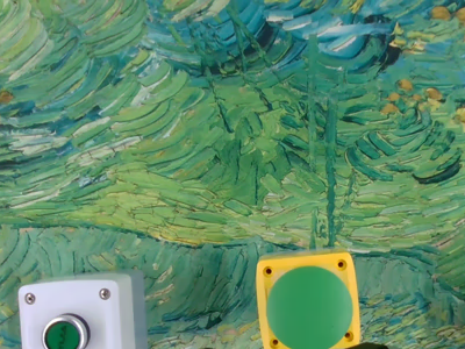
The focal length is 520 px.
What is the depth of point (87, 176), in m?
0.45
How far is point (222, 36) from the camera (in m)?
0.45
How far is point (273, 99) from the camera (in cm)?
44.6
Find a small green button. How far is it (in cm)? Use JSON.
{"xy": [63, 333], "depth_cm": 36.5}
